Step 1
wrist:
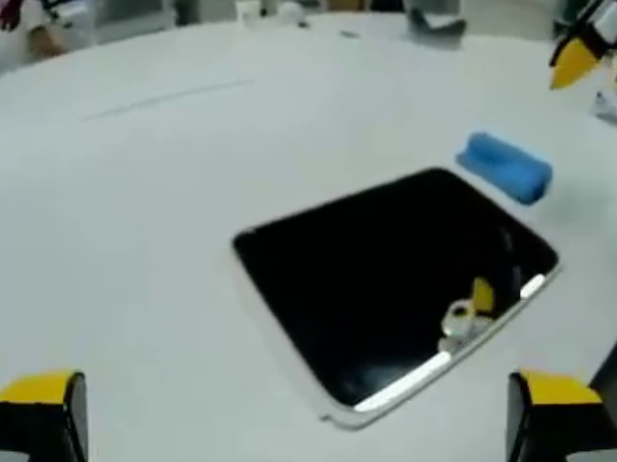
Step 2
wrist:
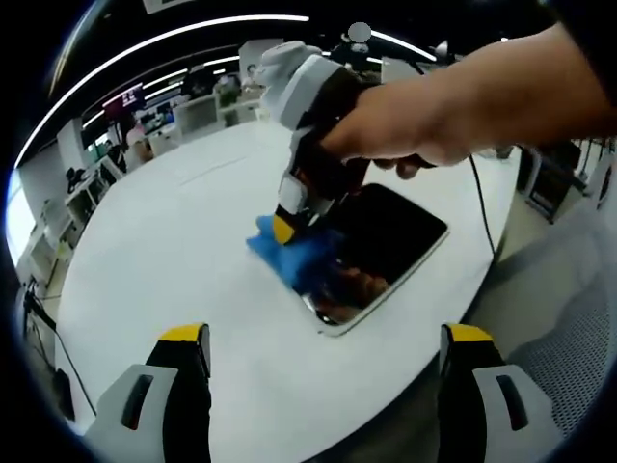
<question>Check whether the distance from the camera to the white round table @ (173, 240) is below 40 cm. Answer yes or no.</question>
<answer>Yes.</answer>
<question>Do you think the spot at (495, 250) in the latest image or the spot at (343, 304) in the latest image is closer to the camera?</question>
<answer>Depth-wise, of the spot at (495, 250) in the latest image and the spot at (343, 304) in the latest image, the nearer is the spot at (343, 304) in the latest image.</answer>
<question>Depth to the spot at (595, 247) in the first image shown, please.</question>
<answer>The depth of the spot at (595, 247) in the first image shown is 29.3 cm.</answer>
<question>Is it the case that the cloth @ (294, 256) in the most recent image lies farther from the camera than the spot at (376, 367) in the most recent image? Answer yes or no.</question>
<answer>Yes.</answer>
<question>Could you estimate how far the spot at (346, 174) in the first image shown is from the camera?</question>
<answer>Measured from the camera, the spot at (346, 174) in the first image shown is 36.2 cm away.</answer>
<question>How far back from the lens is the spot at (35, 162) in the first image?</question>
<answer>The spot at (35, 162) in the first image lies at roughly 37.1 cm from the camera.</answer>
